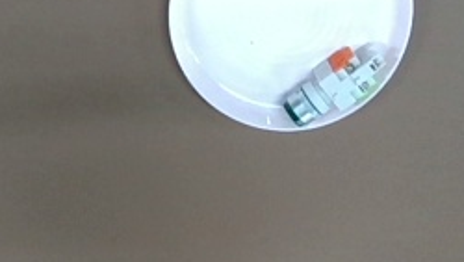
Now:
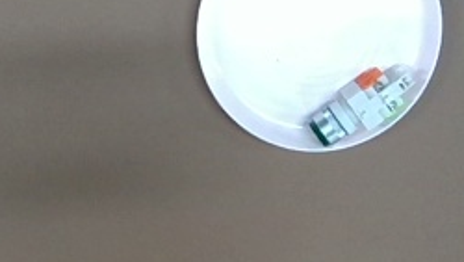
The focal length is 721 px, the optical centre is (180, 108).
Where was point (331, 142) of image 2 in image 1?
[304, 122]
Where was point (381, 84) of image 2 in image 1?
[352, 66]
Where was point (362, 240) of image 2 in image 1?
[340, 210]
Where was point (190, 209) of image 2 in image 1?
[172, 186]
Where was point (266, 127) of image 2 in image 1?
[241, 108]
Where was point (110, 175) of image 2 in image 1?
[93, 157]
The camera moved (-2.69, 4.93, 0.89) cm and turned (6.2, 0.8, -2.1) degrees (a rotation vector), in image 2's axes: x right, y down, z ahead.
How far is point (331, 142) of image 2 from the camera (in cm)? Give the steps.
Same point in image 1: (304, 122)
Lens distortion: small
Corrected for the turn = (304, 122) rotated by (-6.2, -0.8, 2.1) degrees = (293, 205)
Parallax in y = 205 - 142 = 63 px
Pixels from centre = 205 - 108 = 97 px
Depth = (focal length * move down - pixels from centre * move ahead) / parallax = (721 * 4.93 - 97 * 0.89) / 63 = (3554.53 - 86.33) / 63 = 3468.2 / 63 = 55.1 cm
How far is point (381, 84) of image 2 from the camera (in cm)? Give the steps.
Same point in image 1: (352, 66)
Lens distortion: small
Corrected for the turn = (352, 66) rotated by (-6.2, -0.8, 2.1) degrees = (341, 150)
Parallax in y = 150 - 84 = 66 px
Pixels from centre = 150 - 108 = 42 px
Depth = (focal length * move down - pixels from centre * move ahead) / parallax = (721 * 4.93 - 42 * 0.89) / 66 = (3554.53 - 37.38) / 66 = 3517.15 / 66 = 53.3 cm
